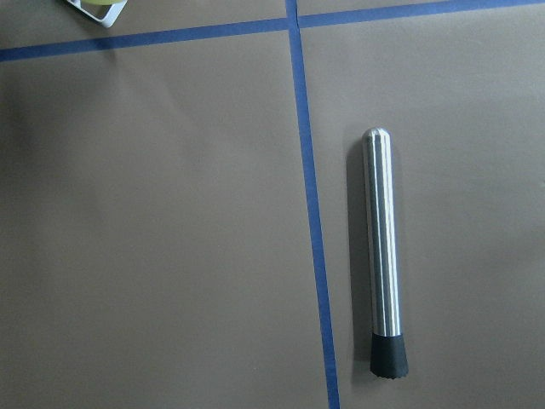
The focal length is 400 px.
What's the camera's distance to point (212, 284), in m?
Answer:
About 0.347 meters
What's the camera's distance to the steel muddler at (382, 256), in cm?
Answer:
About 33.7 centimeters
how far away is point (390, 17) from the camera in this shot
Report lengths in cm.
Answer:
About 33.5 centimeters
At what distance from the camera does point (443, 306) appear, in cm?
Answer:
About 35.5 centimeters
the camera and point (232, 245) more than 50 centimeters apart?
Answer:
No
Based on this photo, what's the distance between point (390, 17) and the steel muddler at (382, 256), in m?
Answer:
About 0.202 meters
